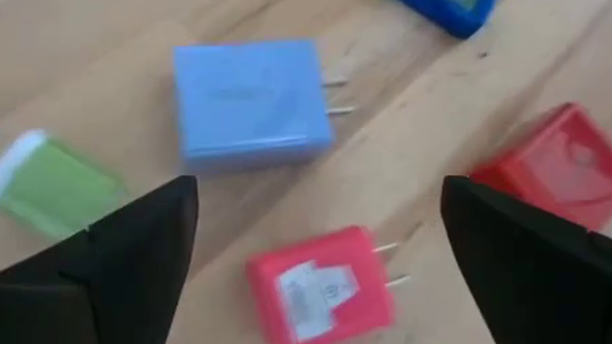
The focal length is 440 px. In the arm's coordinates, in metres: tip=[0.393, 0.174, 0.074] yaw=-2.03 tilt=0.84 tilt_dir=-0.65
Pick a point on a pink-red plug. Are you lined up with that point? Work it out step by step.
Pink-red plug: pixel (324, 286)
Where the gripper would land if lowered straight down: (269, 241)
Gap right in the image ≈ 0.010 m
Gap up in the image ≈ -0.018 m
Image right, in the arm's axes = (cos(yaw), sin(yaw)) = (cos(-2.03), sin(-2.03)) = (-0.443, -0.896)
Image up, in the arm's axes = (-sin(yaw), cos(yaw)) = (0.896, -0.443)
Move = gap right * image right + gap up * image up = 0.010 * (-0.443, -0.896) + (-0.018) * (0.896, -0.443) = (-0.021, -0.001) m
Goal = tip + move = (0.393, 0.174) + (-0.021, -0.001) = (0.372, 0.173) m
Distance to move = sqrt((-0.021)^2 + (-0.001)^2) = 0.021 m
Lined up (within 0.02 m)? 0.021 >= 0.02, so no
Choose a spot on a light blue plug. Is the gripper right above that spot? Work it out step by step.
Light blue plug: pixel (247, 99)
Where the gripper would land if lowered straight down: (269, 241)
Gap right in the image ≈ -0.015 m
Gap up in the image ≈ 0.044 m
Image right, in the arm's axes = (cos(yaw), sin(yaw)) = (cos(-2.03), sin(-2.03)) = (-0.443, -0.896)
Image up, in the arm's axes = (-sin(yaw), cos(yaw)) = (0.896, -0.443)
Move = gap right * image right + gap up * image up = -0.015 * (-0.443, -0.896) + 0.044 * (0.896, -0.443) = (0.046, -0.006) m
Goal = tip + move = (0.393, 0.174) + (0.046, -0.006) = (0.439, 0.168) m
Distance to move = sqrt(0.046^2 + (-0.006)^2) = 0.046 m
Lined up (within 0.02 m)? 0.046 >= 0.02, so no
